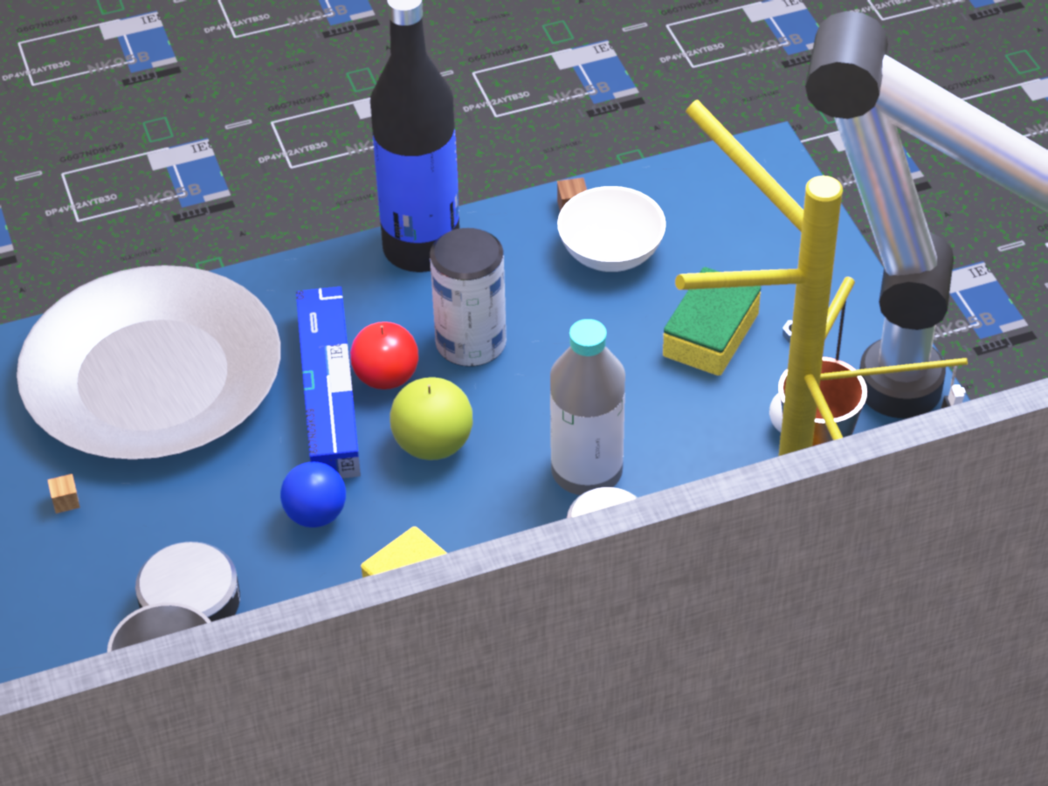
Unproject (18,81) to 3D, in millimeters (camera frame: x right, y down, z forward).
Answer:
(-806, -497, 3695)

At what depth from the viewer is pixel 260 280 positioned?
2224 millimetres

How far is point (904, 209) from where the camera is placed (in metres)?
1.930

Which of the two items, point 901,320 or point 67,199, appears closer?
point 901,320

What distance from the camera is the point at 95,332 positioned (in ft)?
7.127

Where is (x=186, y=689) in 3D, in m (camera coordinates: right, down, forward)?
(-0.183, 0.160, 1.253)

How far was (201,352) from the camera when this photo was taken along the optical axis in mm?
2157

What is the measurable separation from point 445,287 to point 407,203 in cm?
12.8

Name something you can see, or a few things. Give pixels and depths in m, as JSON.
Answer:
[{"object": "ball", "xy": [313, 494], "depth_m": 1.981}, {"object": "can", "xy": [468, 296], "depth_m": 2.071}]

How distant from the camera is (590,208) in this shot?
225.3 cm

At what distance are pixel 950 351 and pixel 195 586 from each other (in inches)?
63.56

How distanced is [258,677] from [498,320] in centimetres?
88.2

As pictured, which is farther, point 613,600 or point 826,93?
point 826,93

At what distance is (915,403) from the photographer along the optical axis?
2075mm

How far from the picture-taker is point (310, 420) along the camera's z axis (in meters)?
2.056

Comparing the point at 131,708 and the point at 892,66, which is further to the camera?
the point at 892,66

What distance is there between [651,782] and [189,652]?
0.384 metres

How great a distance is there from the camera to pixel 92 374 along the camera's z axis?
2141 mm
